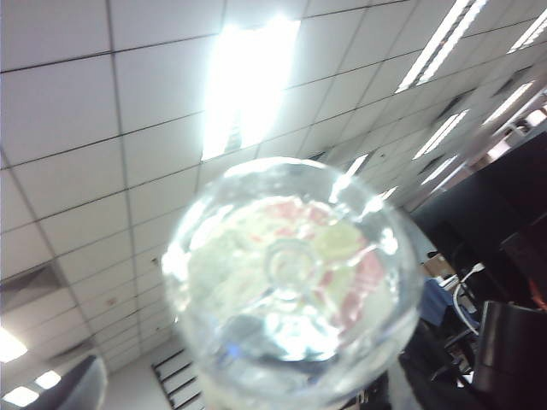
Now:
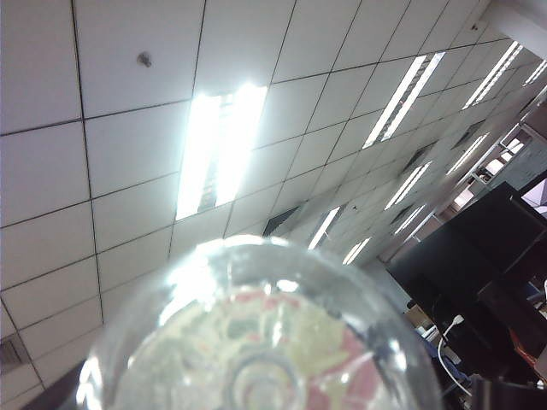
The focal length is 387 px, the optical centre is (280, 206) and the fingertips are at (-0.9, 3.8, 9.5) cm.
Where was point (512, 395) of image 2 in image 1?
[519, 317]
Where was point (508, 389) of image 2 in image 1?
[516, 312]
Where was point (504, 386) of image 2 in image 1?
[513, 309]
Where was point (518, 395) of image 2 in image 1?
[525, 318]
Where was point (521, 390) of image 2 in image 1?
[529, 313]
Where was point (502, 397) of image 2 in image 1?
[509, 318]
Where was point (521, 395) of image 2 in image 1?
[528, 319]
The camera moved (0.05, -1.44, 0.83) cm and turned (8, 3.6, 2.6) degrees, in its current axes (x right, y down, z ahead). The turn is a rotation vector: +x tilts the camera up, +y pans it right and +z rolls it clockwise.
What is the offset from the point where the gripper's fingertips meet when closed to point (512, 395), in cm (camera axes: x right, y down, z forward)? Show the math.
In image 1: (519, 317)
Lens distortion: small
With the camera's turn undone = (519, 317) rotated by (-8, -3.6, -2.6) degrees = (503, 362)
Parallax in y = 362 - 395 = -33 px
Pixels from centre = 362 - 206 = 156 px
Depth = (focal length * move down - pixels from centre * move ahead) / parallax = (387 * (-1.44) - 156 * 0.83) / (-33) = (-557.28 - 129.48) / (-33) = -686.76 / (-33) = 20.8 cm
Right of the camera = (x - centre x) * depth / focal length = (512 - 280) * 20.8 / 387 = 12.5 cm
Down from the camera = (y - centre y) * depth / focal length = (395 - 206) * 20.8 / 387 = 10.2 cm
Offset = (right, down, depth) - fingertips = (12.5, 10.2, 20.8) - (-0.9, 3.8, 9.5) = (13.4, 6.4, 11.3) cm
Between the fingers? no
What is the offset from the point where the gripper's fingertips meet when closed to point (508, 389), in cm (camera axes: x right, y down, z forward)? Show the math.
In image 1: (516, 312)
Lens distortion: small
With the camera's turn undone = (516, 312) rotated by (-8, -3.6, -2.6) degrees = (500, 357)
Parallax in y = 357 - 389 = -32 px
Pixels from centre = 357 - 206 = 151 px
Depth = (focal length * move down - pixels from centre * move ahead) / parallax = (387 * (-1.44) - 151 * 0.83) / (-32) = (-557.28 - 125.33) / (-32) = -682.61 / (-32) = 21.3 cm
Right of the camera = (x - centre x) * depth / focal length = (508 - 280) * 21.3 / 387 = 12.5 cm
Down from the camera = (y - centre y) * depth / focal length = (389 - 206) * 21.3 / 387 = 10.1 cm
Offset = (right, down, depth) - fingertips = (12.5, 10.1, 21.3) - (-0.9, 3.8, 9.5) = (13.4, 6.3, 11.8) cm
Between the fingers? no
